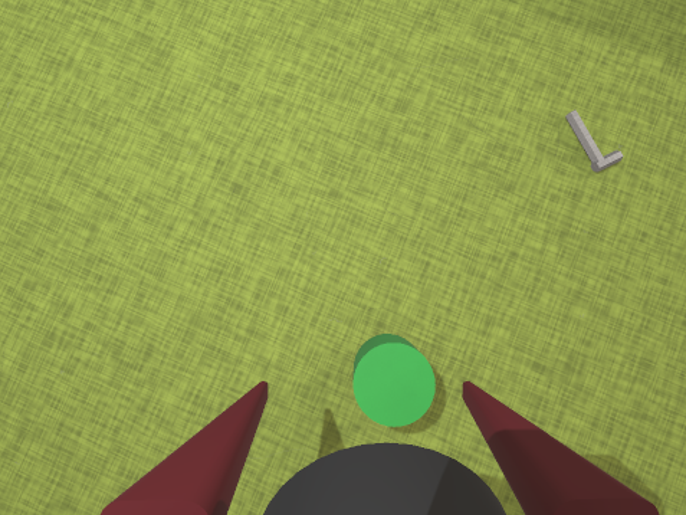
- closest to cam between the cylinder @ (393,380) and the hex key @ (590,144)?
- The cylinder.
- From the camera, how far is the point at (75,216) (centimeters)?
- Approx. 28.4 centimeters.
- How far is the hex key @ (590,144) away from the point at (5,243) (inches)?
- Approx. 17.0 inches.
